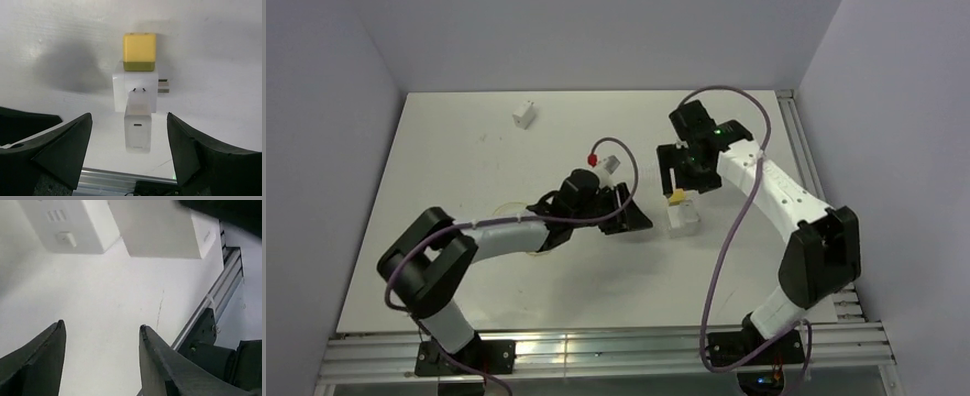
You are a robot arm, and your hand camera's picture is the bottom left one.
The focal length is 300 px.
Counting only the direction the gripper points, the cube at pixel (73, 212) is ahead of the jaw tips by 8 centimeters.
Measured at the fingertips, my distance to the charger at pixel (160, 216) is 8 centimeters.
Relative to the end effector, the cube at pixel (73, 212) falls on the left.
